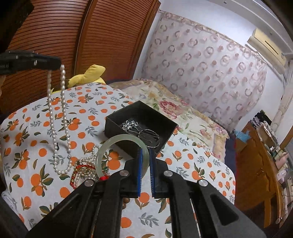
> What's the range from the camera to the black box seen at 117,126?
about 215 mm
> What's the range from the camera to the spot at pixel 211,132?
about 1037 mm
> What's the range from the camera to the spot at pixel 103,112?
about 317 mm
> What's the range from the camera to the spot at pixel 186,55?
about 1643 mm
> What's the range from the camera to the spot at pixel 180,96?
about 2036 mm
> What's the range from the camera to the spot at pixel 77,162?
about 179 mm
